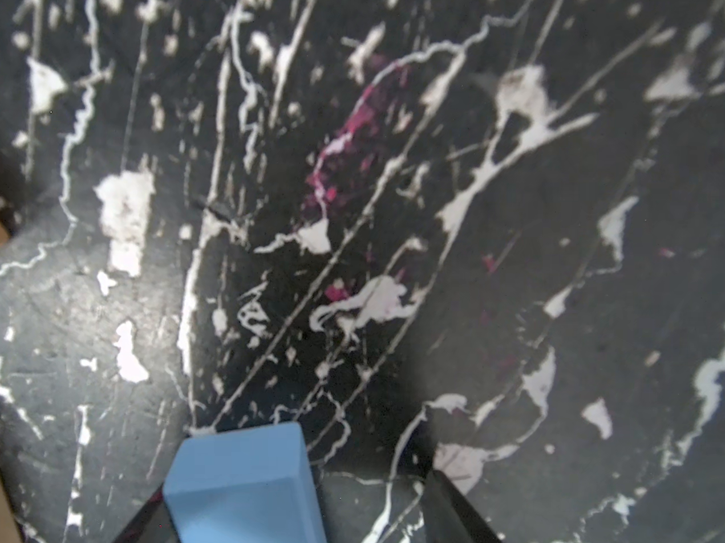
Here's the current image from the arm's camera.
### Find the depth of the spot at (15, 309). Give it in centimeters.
6.9 cm

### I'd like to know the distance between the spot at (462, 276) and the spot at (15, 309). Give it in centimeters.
9.2 cm

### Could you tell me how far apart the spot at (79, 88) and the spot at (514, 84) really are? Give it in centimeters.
7.5 cm

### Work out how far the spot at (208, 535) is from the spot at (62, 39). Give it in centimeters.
8.9 cm

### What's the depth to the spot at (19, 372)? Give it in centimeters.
7.4 cm

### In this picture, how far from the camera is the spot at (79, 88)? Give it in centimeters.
5.9 cm

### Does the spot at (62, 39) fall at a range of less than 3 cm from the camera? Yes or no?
no

